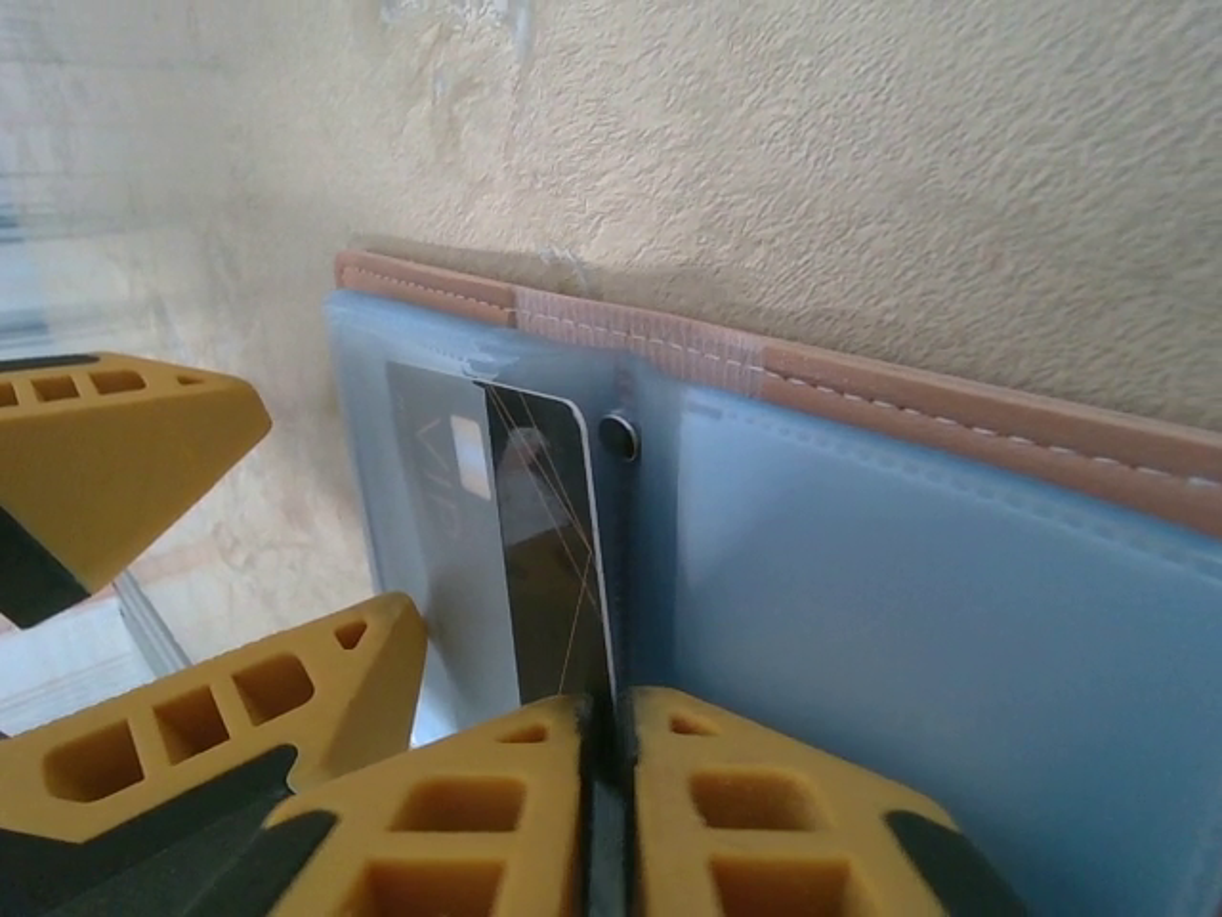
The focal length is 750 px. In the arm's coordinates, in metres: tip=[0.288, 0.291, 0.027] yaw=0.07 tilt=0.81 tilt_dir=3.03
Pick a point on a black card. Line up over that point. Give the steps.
Black card: pixel (554, 554)
Where the gripper would land: (627, 715)
Offset right in the picture ~ -0.014 m
Offset up in the picture ~ 0.018 m
Picture right, in the arm's axes = (cos(yaw), sin(yaw)) = (cos(0.07), sin(0.07)) = (0.998, 0.070)
Picture up, in the arm's axes = (-sin(yaw), cos(yaw)) = (-0.070, 0.998)
Move = offset right * picture right + offset up * picture up = -0.014 * (0.998, 0.070) + 0.018 * (-0.070, 0.998) = (-0.015, 0.017) m
Goal = tip + move = (0.288, 0.291) + (-0.015, 0.017) = (0.273, 0.308) m
Length of the move = sqrt((-0.015)**2 + 0.017**2) = 0.023 m
Lined up before moving (within 0.02 m)? 0.023 >= 0.02, so no
